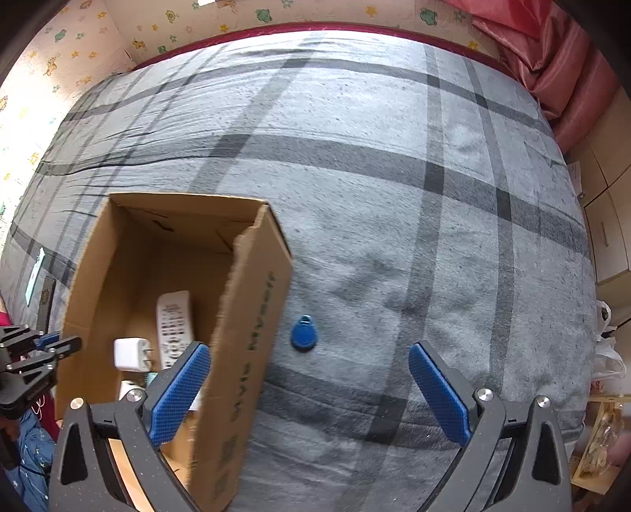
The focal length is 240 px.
Would the white remote at (x=174, y=323) be cut away before the middle if you cropped the photo bit by bit from its left side? Yes
If you walked around to the far side and faced the camera, would the white remote at (x=174, y=323) be on your right or left relative to the blue key fob at (x=304, y=334)? Right
Which way should I slide the picture under the crop box to centre the white charger at (x=130, y=355), right or left? Right
After rotating the image 360 degrees, is the white charger at (x=130, y=355) on the left or right of the blue key fob at (x=304, y=334)? Left
